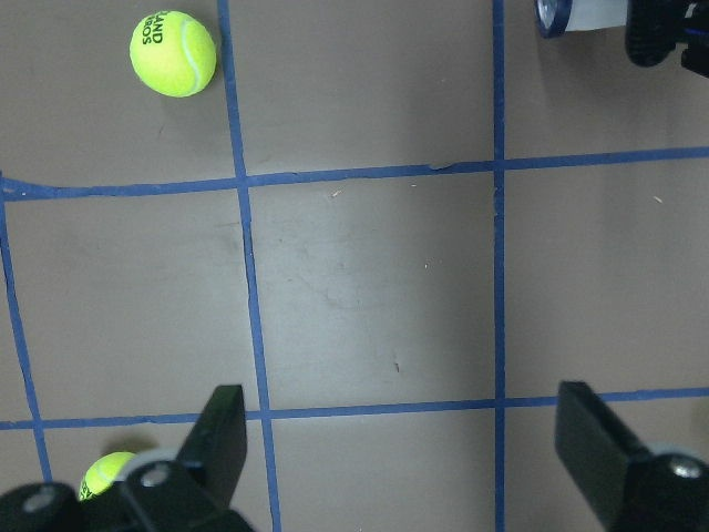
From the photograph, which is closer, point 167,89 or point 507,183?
point 167,89

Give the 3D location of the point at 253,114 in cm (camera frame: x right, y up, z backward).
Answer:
(-10.1, 13.7, -47.3)

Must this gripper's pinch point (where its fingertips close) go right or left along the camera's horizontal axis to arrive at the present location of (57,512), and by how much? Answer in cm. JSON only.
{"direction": "left", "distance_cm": 6.5}

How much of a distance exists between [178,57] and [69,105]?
14.1 centimetres

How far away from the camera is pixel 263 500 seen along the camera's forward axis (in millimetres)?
556

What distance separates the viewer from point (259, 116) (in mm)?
473

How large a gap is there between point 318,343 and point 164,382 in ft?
0.539

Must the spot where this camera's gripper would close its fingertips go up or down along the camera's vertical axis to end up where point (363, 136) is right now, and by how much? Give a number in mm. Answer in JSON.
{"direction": "up", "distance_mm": 156}

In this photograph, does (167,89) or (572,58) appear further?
(572,58)

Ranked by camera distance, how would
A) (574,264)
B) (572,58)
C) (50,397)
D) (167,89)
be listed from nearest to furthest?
1. (167,89)
2. (572,58)
3. (574,264)
4. (50,397)

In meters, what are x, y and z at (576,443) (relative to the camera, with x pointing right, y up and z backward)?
(0.054, -0.045, -0.130)

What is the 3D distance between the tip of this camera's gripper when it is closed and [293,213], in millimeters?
352

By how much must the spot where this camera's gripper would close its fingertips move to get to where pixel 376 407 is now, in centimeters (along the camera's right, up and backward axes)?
(0.1, -10.8, -37.3)

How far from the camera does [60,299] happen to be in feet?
1.679

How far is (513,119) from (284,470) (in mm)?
421

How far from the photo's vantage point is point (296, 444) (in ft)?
1.777

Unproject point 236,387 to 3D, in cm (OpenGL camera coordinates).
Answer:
(-3.4, -3.3, -13.7)

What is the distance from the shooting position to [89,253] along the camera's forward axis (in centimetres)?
50.2

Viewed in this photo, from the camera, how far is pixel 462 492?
1.809 feet

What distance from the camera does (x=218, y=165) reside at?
483 millimetres

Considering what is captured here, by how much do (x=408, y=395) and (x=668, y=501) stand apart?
45.0cm

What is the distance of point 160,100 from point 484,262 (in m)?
0.337

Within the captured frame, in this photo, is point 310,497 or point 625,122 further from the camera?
point 310,497

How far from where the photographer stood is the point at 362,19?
455mm

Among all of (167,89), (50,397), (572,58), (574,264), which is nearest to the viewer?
(167,89)

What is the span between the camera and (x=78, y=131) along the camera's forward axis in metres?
0.478

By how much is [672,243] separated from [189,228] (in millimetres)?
461
